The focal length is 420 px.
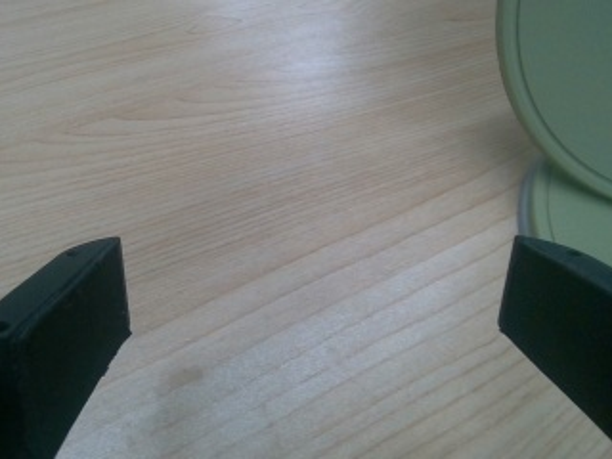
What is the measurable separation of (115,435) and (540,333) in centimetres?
11.4

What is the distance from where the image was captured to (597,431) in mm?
136

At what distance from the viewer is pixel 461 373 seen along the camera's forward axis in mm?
140

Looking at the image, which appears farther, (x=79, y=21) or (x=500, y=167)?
(x=79, y=21)

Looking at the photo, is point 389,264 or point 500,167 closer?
point 389,264

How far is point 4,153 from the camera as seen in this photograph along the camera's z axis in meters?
0.166

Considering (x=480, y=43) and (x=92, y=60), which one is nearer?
(x=92, y=60)

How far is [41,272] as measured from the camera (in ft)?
0.233

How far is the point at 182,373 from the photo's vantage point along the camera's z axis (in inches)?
5.04

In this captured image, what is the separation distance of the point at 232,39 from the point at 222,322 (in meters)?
0.161

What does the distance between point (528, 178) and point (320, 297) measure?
0.352ft

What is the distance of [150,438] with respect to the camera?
0.117 meters

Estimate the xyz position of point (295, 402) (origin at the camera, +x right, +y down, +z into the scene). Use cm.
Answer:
(-0.4, 5.4, 12.8)

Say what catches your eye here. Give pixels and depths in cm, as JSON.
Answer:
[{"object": "tipped plate", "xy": [597, 87], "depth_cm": 15.8}]

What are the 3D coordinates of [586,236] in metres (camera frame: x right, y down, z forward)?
(0.102, 0.002, 0.161)

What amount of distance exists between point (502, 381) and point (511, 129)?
123 millimetres

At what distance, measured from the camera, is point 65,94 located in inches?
7.44

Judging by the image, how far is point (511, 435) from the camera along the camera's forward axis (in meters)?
0.132
